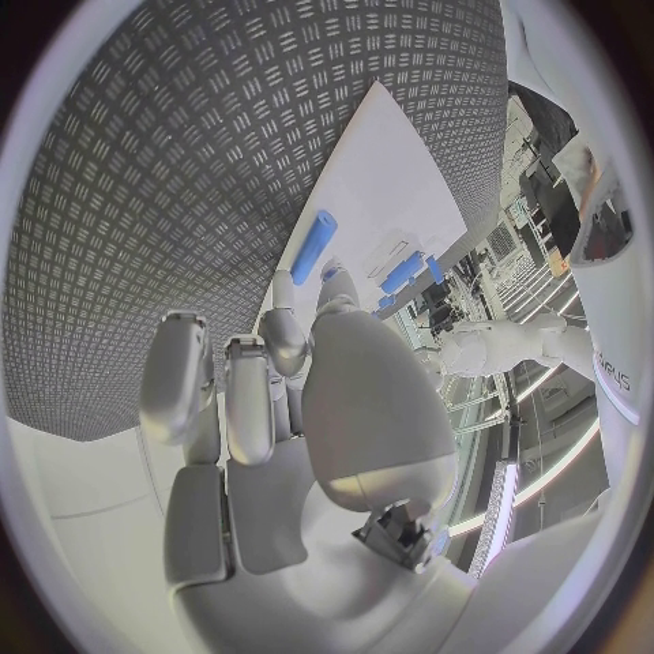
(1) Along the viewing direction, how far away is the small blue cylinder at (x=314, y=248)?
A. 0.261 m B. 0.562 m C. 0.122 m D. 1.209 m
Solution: C
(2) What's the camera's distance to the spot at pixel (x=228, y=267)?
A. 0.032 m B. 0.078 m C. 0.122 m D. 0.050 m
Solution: C
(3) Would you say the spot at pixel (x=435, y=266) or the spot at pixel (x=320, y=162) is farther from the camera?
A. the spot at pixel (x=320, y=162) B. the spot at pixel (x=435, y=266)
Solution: B
